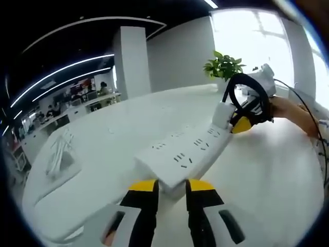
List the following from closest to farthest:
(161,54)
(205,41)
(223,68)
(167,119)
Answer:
1. (167,119)
2. (223,68)
3. (205,41)
4. (161,54)

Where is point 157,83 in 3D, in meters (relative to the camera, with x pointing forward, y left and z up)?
(3.264, 0.398, 1.461)

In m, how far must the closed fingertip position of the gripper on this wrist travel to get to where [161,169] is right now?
0.01

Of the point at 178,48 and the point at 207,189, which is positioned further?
the point at 178,48

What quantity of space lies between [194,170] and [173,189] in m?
0.03

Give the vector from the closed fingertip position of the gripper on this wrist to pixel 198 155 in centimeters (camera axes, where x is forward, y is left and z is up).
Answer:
(1.2, -4.0, 1.6)

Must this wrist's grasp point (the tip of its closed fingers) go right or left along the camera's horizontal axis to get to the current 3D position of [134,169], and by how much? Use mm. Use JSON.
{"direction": "left", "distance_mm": 53}

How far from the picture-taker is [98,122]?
400mm

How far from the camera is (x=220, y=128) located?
20.3 centimetres

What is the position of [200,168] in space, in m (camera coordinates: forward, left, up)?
(0.125, -0.039, -0.049)

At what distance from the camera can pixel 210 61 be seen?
29.56 inches

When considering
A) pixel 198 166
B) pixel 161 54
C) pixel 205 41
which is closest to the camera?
pixel 198 166

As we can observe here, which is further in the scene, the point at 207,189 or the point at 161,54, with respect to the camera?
the point at 161,54

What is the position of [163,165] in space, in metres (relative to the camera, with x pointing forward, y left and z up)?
(0.120, 0.007, -0.042)

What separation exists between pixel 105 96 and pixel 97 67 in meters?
3.08

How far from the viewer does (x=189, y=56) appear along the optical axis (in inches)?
83.84

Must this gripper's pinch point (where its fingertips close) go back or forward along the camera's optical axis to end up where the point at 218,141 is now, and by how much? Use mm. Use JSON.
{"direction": "forward", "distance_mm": 47}

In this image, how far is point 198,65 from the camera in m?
2.10

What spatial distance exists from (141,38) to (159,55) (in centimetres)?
86.1

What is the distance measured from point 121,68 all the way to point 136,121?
7.960 ft

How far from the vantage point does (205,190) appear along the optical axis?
8.0 cm

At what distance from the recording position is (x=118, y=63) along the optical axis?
81.52 inches

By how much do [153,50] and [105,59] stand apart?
8.052 ft

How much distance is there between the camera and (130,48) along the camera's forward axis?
1.91m

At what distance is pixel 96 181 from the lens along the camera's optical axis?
0.13 meters

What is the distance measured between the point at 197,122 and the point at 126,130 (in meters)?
0.20

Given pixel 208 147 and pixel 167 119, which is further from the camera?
pixel 167 119
